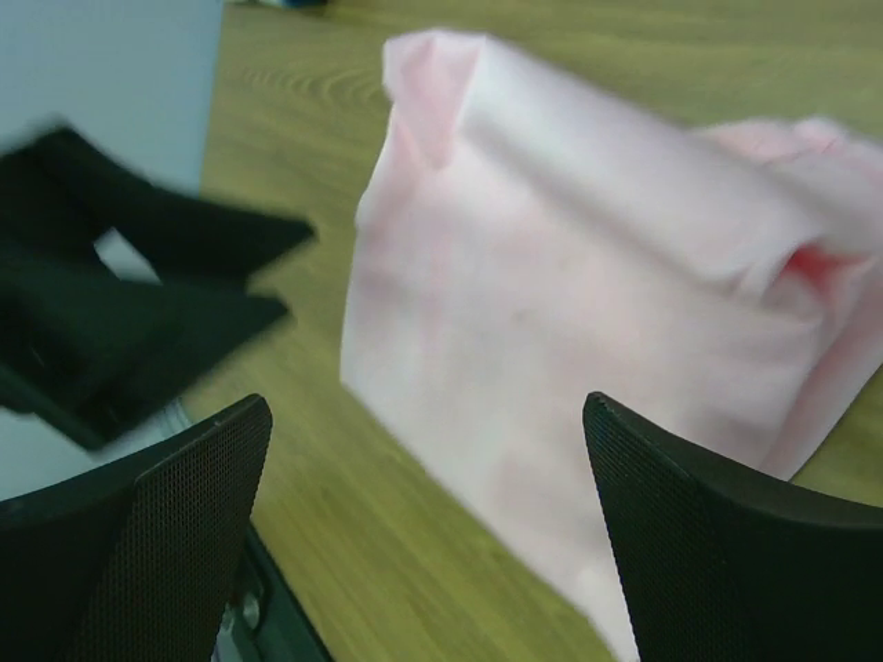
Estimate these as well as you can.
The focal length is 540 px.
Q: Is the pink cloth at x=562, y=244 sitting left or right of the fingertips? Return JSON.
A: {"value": "right"}
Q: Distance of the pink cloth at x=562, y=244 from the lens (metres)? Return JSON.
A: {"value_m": 0.224}
